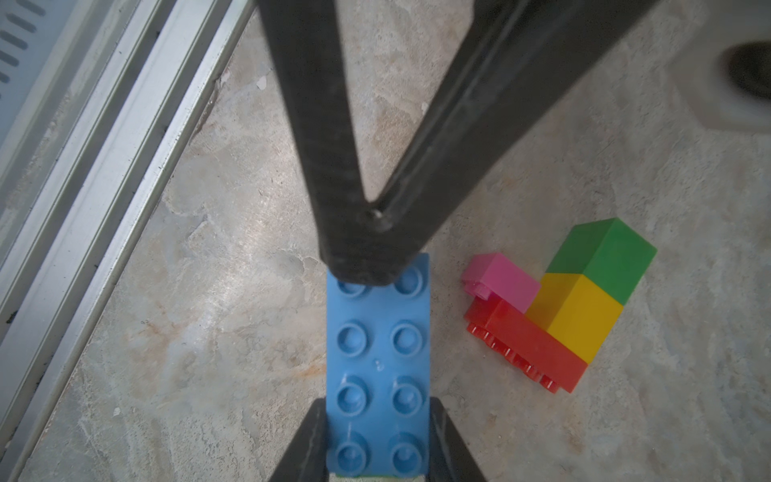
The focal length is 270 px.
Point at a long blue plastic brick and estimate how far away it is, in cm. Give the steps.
Location: (378, 355)
Edge pixels: (327, 365), (429, 365)
Apparent size = 429 − 327 = 102 px
Real size ≈ 3.3 cm
Distance = focal length × real size / apparent size = 270 × 3.3 / 102 = 8.7 cm
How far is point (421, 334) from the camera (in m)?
0.086
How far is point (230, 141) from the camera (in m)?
0.183
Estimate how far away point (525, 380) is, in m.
0.191
